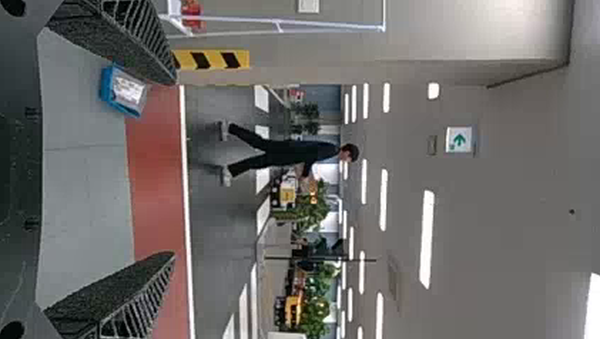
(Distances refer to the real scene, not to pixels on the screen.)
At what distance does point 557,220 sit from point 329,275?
40.699 feet

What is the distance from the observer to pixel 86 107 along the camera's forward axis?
161.6 centimetres

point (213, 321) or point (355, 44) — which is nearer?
point (355, 44)

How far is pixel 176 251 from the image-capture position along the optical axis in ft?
8.937

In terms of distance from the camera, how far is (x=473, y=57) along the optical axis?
1816 millimetres

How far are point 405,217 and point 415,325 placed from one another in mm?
1574

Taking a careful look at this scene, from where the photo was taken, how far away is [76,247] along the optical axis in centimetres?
155.3

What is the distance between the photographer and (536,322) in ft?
6.702

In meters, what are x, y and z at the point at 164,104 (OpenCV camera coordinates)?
(-1.103, -0.529, 2.507)

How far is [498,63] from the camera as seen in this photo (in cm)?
187.8

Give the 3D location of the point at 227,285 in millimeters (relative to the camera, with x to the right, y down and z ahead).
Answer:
(-1049, 1677, 4448)

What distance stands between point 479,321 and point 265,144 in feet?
10.521

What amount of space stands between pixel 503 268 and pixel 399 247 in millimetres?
2879

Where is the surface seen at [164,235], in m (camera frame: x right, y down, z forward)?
(-1.108, 0.542, 2.520)

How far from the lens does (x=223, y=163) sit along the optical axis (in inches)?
165.38

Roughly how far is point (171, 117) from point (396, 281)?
179.87 inches

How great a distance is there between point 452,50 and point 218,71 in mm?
1486

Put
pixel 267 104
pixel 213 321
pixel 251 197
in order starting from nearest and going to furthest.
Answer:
pixel 213 321
pixel 251 197
pixel 267 104

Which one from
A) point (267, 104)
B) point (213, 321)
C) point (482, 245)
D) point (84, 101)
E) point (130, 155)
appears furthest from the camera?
point (267, 104)

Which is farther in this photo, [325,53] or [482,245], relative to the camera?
[482,245]

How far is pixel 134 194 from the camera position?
2.079 meters

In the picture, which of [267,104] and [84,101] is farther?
[267,104]

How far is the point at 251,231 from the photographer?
20.336 feet
